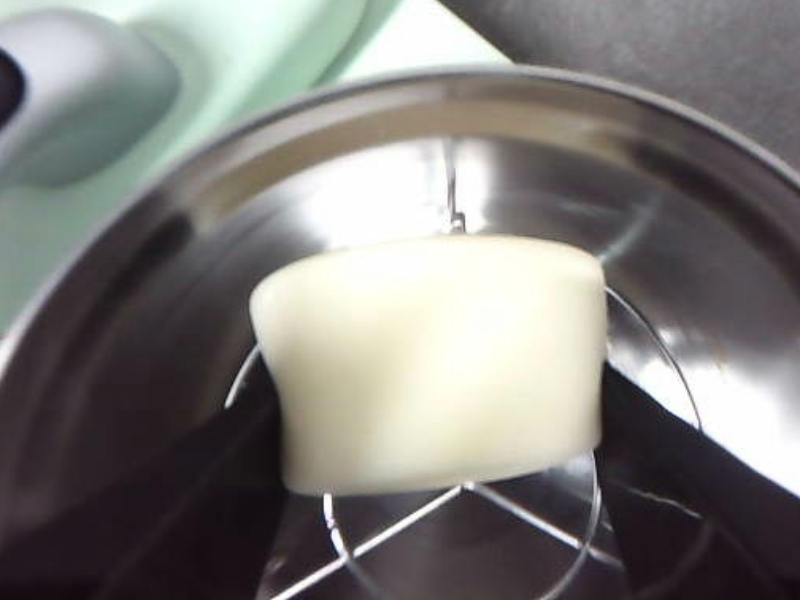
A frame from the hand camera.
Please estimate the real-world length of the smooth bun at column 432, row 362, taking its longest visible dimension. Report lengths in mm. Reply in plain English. The actual length of the smooth bun at column 432, row 362 is close to 51 millimetres.
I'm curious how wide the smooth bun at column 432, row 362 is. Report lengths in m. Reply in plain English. To grasp the smooth bun at column 432, row 362, the gripper must open about 0.035 metres.
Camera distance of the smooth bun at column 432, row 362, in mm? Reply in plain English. The camera sees the smooth bun at column 432, row 362 at a depth of 101 millimetres.
